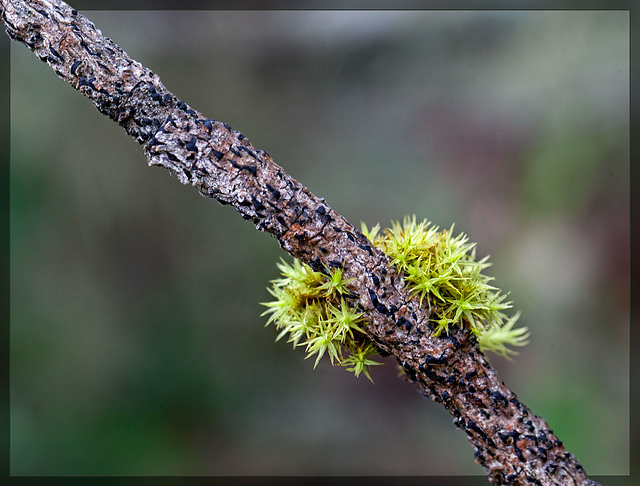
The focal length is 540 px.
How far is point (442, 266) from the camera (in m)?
0.055
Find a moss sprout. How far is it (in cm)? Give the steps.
Pixel: (423, 276)
Edges: (263, 314), (505, 294)
Apparent size = √((505 − 263)² + (314 − 294)²) = 243 px
Physical size ≈ 2.5 cm
Distance from the camera = focal length × physical size / apparent size = 540 × 2.5 / 243 = 5.6 cm
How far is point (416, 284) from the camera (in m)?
0.054
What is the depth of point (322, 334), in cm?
5.4
